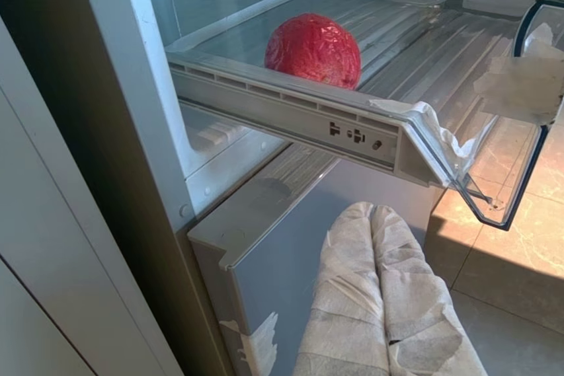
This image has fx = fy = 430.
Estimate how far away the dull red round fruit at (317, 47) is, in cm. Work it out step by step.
Physical size: about 7.0 cm
Edges: (271, 36), (360, 58)
Size in the image = sqrt((360 - 271)^2 + (58 - 36)^2) = 92 px
Distance = focal length * physical size / size in the image = 430 * 7.0 / 92 = 32.7 cm
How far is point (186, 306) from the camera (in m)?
0.404
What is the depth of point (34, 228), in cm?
25.7
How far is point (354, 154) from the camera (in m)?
0.293
